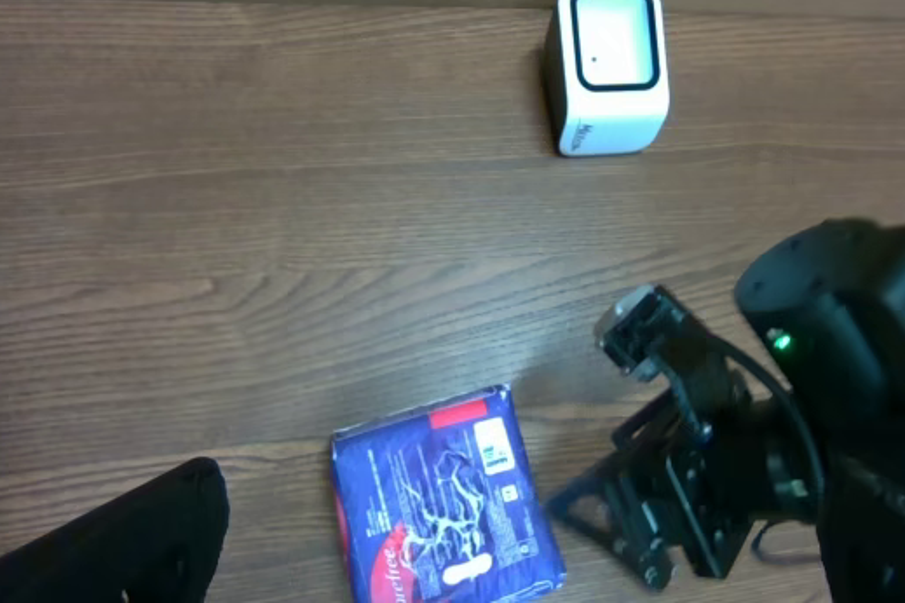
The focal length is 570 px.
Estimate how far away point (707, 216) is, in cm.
50.9
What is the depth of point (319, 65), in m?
0.484
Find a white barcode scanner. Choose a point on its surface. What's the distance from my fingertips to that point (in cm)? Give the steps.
Where the fingertips would meet: pixel (508, 491), depth ≈ 9.5 cm
White barcode scanner: pixel (605, 39), depth ≈ 44.9 cm
Ahead = object depth − fingertip depth = 44.9 − 9.5 = 35.4 cm
Right of the fingertips ≈ 7.4 cm
Down from the fingertips ≈ -23.4 cm
Distance = √(ahead² + right² + down²) = √(35.4² + 7.4² + (-23.4)²) = 43.1 cm
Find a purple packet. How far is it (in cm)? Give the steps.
Pixel: (447, 535)
Edges: (342, 539), (532, 487)
Apparent size = √((532 − 342)² + (539 − 487)²) = 197 px
Physical size ≈ 11.7 cm
Distance = focal length × physical size ÷ apparent size = 570 × 11.7 ÷ 197 = 33.9 cm
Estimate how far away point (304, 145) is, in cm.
46.0
